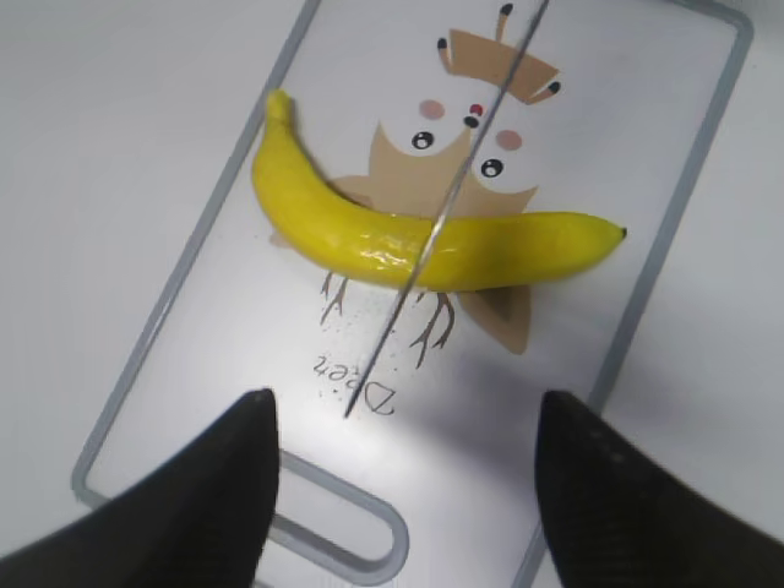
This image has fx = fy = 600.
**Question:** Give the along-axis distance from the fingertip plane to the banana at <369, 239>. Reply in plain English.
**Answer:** Projected onto the approach axis, the distance from the fingertips to the banana at <369, 239> comes to 0.159 m.

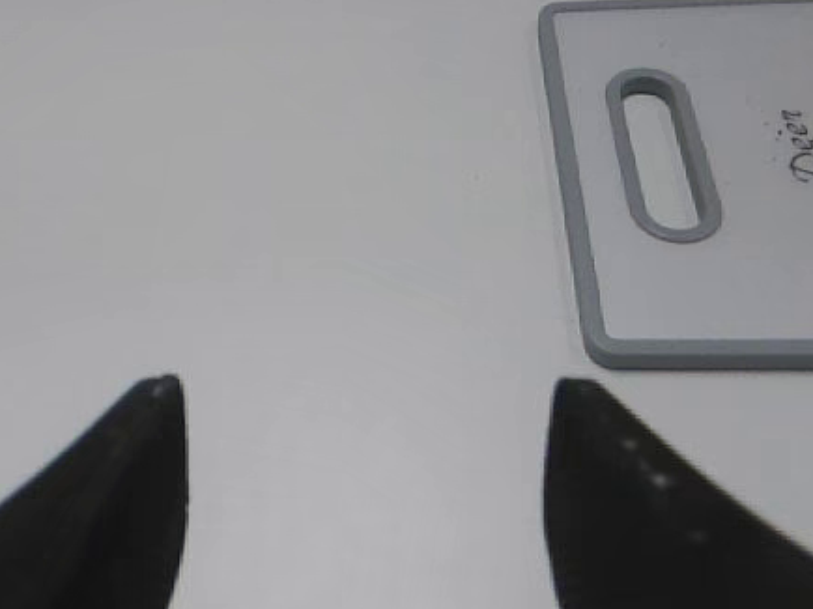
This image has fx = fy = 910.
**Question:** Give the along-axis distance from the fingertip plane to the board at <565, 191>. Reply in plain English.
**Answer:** Projected onto the approach axis, the distance from the fingertips to the board at <565, 191> comes to 0.300 m.

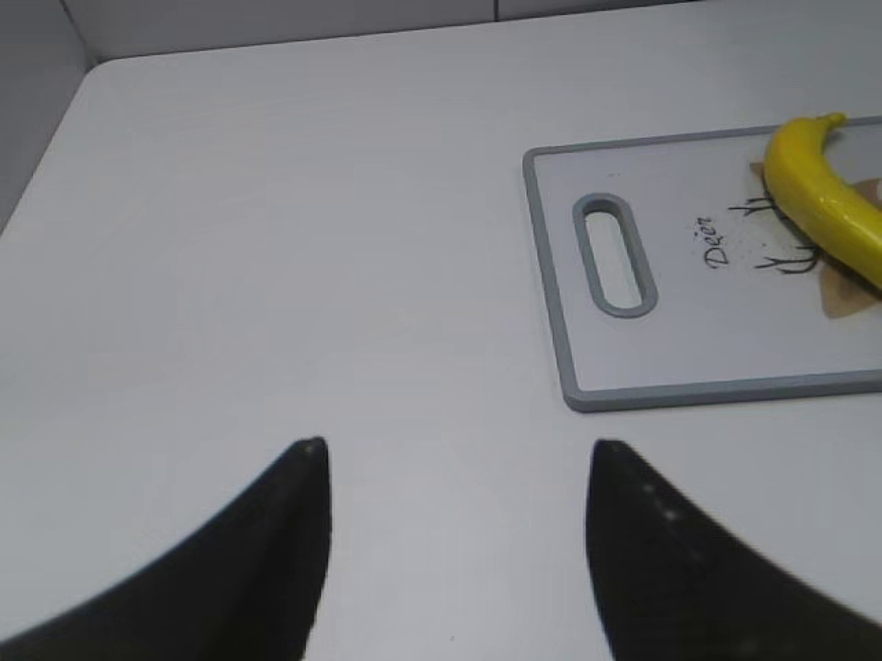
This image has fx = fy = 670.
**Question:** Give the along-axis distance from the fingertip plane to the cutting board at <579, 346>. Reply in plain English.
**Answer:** Projected onto the approach axis, the distance from the fingertips to the cutting board at <579, 346> comes to 0.264 m.

